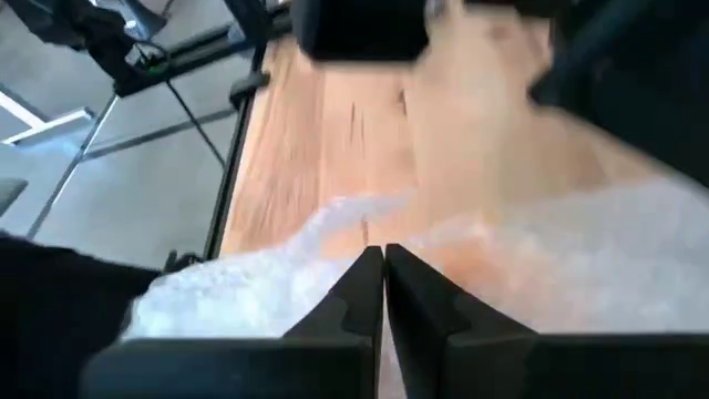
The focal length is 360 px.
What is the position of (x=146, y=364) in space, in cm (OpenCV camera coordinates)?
(-2.0, 1.5, 3.4)

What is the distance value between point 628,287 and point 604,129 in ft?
0.522

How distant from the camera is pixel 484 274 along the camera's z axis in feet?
0.763

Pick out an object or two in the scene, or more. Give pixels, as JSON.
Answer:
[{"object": "wrap", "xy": [255, 282]}]

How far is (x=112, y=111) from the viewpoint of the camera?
2473mm

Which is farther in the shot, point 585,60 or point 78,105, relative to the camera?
point 78,105

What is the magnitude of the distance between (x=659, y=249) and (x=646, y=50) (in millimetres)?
182

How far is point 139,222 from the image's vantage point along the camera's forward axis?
5.464 feet

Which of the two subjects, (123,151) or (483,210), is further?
(123,151)

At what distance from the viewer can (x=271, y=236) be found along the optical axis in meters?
0.315

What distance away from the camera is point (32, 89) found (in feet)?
8.250

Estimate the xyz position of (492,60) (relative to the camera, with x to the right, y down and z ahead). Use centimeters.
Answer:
(13.2, -13.5, 34.4)

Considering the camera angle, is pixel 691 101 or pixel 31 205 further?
pixel 31 205

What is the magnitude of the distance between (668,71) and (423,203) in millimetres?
207

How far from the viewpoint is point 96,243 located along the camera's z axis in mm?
1686

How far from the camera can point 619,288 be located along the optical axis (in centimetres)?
20.1

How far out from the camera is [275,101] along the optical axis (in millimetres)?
439

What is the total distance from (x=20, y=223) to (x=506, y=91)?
2.673 meters
